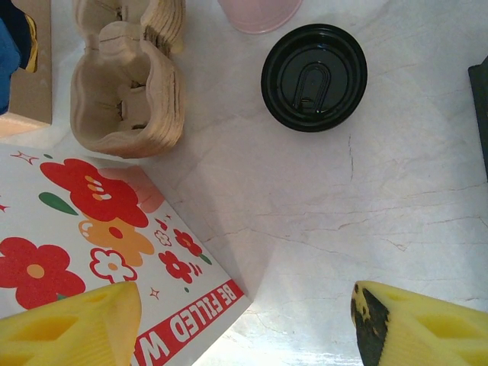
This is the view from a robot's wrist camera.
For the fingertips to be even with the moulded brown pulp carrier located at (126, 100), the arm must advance 26.2 centimeters.
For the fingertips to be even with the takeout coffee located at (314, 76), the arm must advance 22.2 centimeters.
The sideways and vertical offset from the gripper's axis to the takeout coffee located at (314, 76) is 6.5 centimeters right and 4.0 centimeters up.
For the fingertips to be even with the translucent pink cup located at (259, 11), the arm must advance 26.7 centimeters.
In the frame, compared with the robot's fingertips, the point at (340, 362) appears lower.
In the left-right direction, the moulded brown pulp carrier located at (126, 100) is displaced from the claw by 12.7 centimeters left.
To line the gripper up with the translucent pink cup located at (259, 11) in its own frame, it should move 1.6 centimeters right and 9.5 centimeters up.
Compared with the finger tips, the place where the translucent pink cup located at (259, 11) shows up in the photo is higher.
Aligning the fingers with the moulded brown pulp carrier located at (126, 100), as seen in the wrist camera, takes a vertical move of 1.1 centimeters up.
